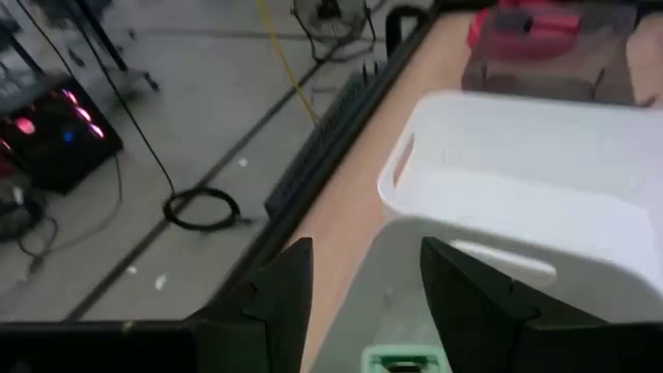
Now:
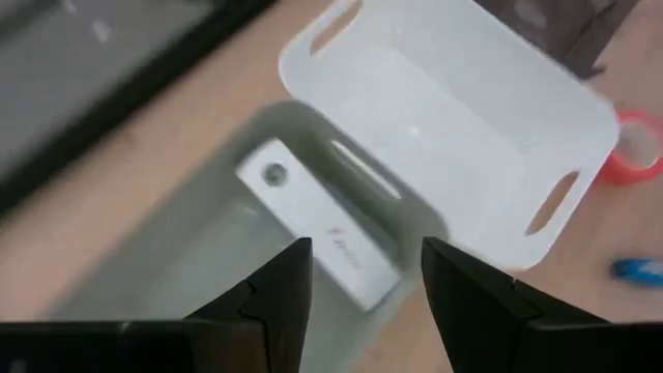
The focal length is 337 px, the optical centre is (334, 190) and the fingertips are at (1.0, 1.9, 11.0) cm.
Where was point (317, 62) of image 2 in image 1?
[402, 192]
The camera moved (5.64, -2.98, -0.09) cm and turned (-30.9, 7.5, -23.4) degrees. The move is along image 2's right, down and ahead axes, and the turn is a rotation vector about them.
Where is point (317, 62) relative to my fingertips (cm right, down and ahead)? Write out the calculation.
Same point in image 1: (402, 192)
Lens distortion: small
Without the rotation = (402, 192) rotated by (30.9, -7.5, 23.4) degrees = (396, 22)
Disparity in x = 396 − 317 = 79 px
Pixels from centre = 396 − 334 = 62 px
Depth = (focal length × move right − pixels from centre × move ahead) / disparity = (337 × 5.64 − 62 × (-0.09)) / 79 = (1900.68 − (-5.58)) / 79 = 1906.26 / 79 = 24.1 cm
Right of the camera = (x − centre x) × depth / focal length = (317 − 334) × 24.1 / 337 = -1.2 cm
Down from the camera = (y − centre y) × depth / focal length = (62 − 190) × 24.1 / 337 = -9.2 cm
From the fingertips = (right, down, depth) − fingertips = (-1.2, -9.2, 24.1) − (1.0, 1.9, 11.0) = (-2.2, -11.1, 13.1) cm
Between the fingers? no
